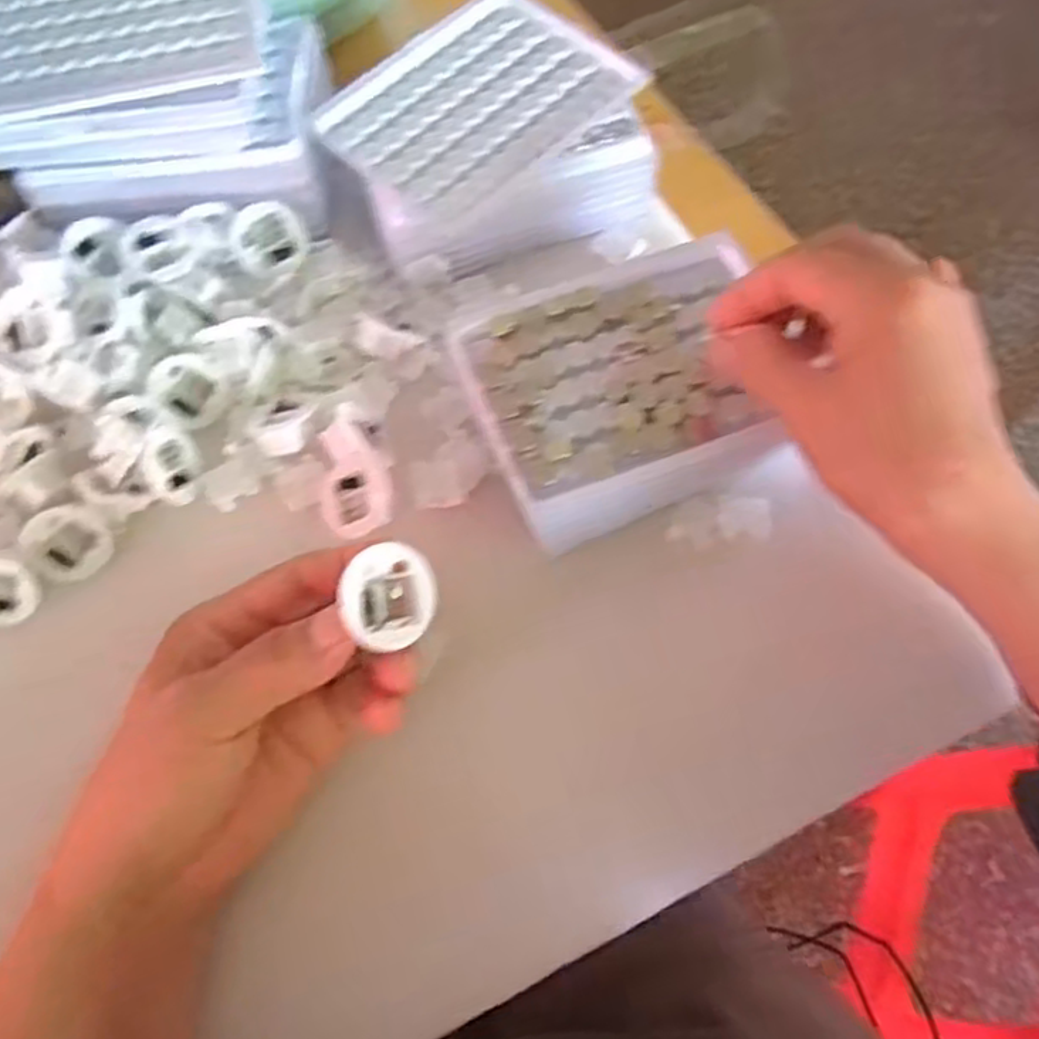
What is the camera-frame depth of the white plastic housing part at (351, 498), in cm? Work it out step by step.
Edge pixels: (356, 465), (356, 540)
True span across the line of sight ≈ 3.1 cm
Apparent span = 540 - 465 = 75 px
Focal length ≈ 880 px
Depth = focal length · true span / apparent span = 880 · 3.1 / 75 = 36.4 cm
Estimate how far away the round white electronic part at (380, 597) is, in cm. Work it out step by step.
Edge pixels: (388, 541), (388, 654)
True span across the line of sight ≈ 3.6 cm
Apparent span = 654 - 541 = 113 px
Depth = focal length · true span / apparent span = 880 · 3.6 / 113 = 28.0 cm
